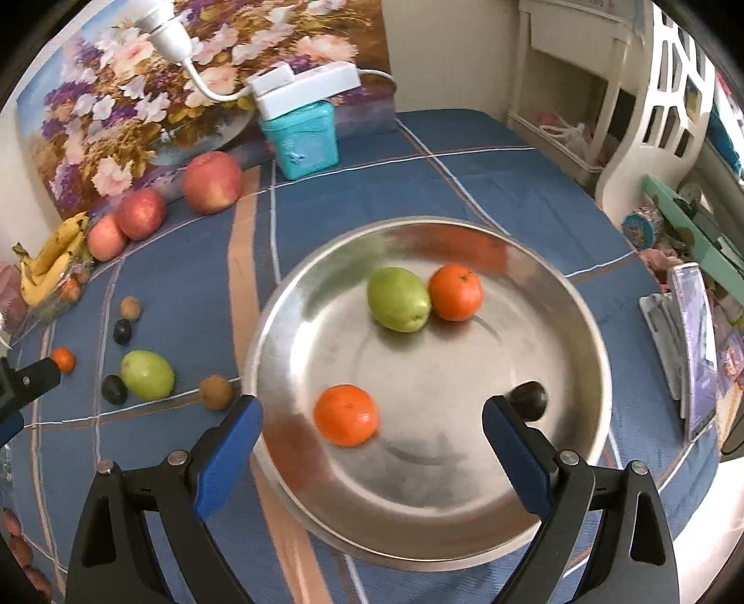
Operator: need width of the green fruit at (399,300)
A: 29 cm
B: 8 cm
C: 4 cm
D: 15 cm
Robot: C
